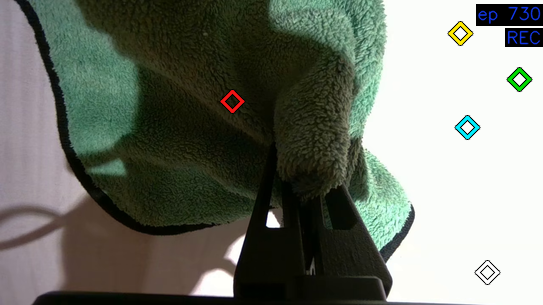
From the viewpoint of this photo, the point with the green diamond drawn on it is 0.143 m away.
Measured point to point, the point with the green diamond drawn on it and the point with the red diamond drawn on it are 0.150 m apart.
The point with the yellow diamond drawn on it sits 0.130 m from the camera.
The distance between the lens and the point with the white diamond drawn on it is 0.205 m.
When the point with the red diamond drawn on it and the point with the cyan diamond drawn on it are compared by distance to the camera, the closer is the point with the red diamond drawn on it.
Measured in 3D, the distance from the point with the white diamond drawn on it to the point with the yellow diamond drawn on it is 0.179 m.
